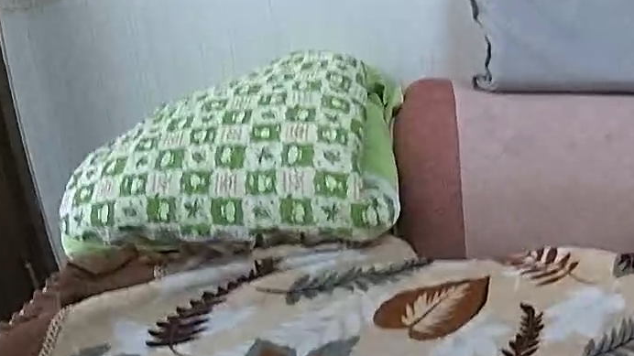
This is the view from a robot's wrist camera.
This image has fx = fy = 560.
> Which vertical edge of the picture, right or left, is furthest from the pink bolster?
left
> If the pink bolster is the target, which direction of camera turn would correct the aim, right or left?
right
